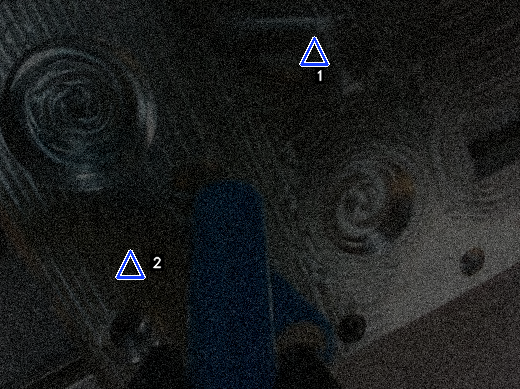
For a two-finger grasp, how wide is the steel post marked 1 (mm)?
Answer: About 16 mm.
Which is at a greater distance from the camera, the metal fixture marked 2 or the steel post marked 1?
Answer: The metal fixture.
